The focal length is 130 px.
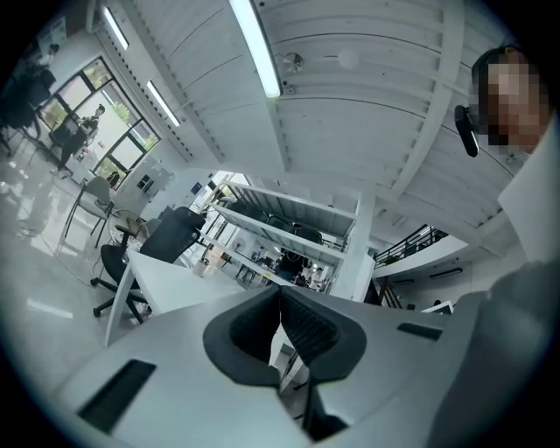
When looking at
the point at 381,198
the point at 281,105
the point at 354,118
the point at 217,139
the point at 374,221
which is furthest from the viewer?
the point at 374,221

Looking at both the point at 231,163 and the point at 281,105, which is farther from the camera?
the point at 231,163

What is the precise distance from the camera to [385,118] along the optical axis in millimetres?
1092

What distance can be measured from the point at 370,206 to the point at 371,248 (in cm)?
844.8

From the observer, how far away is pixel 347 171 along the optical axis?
6.877 ft

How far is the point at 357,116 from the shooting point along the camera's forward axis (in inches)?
49.97

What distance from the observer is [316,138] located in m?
1.855

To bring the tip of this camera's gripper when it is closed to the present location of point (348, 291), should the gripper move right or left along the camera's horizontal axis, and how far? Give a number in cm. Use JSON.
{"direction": "right", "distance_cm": 78.9}

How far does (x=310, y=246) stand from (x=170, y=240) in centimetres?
139.9

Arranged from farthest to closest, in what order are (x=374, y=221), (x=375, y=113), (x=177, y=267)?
1. (x=374, y=221)
2. (x=375, y=113)
3. (x=177, y=267)

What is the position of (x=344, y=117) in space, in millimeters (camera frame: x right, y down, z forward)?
(833, -1350, 1368)

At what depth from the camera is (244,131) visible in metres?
2.311

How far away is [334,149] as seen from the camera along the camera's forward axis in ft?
6.104

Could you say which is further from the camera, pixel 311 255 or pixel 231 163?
pixel 231 163

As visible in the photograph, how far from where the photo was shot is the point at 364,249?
1512 millimetres

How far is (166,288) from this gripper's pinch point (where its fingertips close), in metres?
0.668

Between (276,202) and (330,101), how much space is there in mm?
1522

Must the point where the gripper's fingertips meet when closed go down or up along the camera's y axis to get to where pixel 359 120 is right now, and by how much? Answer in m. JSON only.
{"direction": "up", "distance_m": 1.341}

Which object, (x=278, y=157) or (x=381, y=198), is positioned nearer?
(x=381, y=198)

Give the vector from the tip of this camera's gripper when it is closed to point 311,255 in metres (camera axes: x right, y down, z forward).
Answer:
(0.394, 0.392, 1.568)

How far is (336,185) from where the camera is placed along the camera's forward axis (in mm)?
2136

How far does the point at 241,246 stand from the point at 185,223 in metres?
6.473

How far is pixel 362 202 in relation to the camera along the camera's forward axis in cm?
183.9

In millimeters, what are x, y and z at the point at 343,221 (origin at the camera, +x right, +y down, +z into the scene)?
(737, 8, 1464)

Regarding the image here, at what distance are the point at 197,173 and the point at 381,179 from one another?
602.4cm

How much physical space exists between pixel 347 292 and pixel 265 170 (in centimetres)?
273.5

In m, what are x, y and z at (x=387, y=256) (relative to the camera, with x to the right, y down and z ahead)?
(5.206, 1.747, 5.325)
